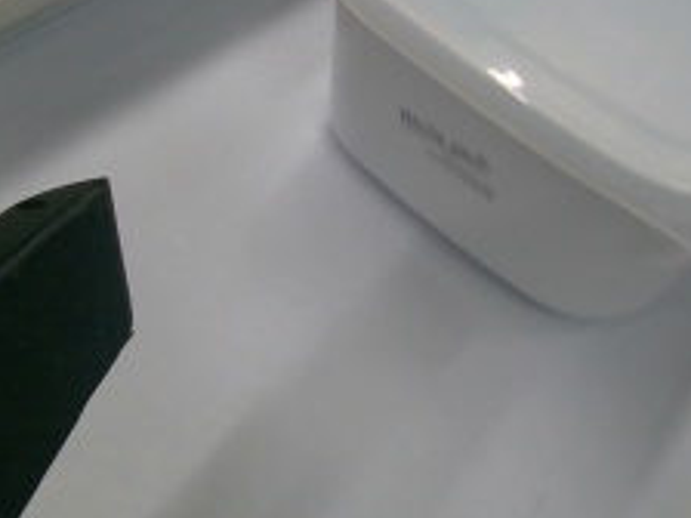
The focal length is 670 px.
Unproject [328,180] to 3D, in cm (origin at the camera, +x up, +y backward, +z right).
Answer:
(2.2, -18.8, -0.5)

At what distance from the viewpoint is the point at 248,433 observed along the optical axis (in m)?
0.151

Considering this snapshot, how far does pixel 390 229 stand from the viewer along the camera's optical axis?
18.2 cm

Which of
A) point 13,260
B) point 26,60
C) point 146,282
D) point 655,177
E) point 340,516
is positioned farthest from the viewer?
point 26,60

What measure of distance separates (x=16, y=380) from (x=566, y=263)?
11.6cm

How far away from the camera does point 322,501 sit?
0.476ft

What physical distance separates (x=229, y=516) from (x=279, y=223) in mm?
73

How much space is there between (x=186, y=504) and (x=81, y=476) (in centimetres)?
2.2

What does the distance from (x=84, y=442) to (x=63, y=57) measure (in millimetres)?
116

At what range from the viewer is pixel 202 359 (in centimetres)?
15.8

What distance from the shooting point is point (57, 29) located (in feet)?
0.673

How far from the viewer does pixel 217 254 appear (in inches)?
6.80

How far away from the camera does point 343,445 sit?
5.96 inches

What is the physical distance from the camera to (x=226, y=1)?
22.0 centimetres

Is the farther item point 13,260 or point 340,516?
point 340,516

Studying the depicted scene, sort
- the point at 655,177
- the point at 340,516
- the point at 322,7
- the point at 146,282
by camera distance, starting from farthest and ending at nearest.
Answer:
1. the point at 322,7
2. the point at 146,282
3. the point at 340,516
4. the point at 655,177

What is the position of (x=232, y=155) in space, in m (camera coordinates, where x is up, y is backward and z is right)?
(0.029, -0.189, -0.031)

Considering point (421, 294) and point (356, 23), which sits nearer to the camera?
point (356, 23)

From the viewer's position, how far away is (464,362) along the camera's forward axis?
0.164 metres

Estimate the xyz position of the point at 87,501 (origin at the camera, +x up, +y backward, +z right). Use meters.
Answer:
(-0.049, -0.141, -0.052)

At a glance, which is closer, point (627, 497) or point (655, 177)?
point (655, 177)

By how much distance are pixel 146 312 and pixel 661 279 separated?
11.8 centimetres
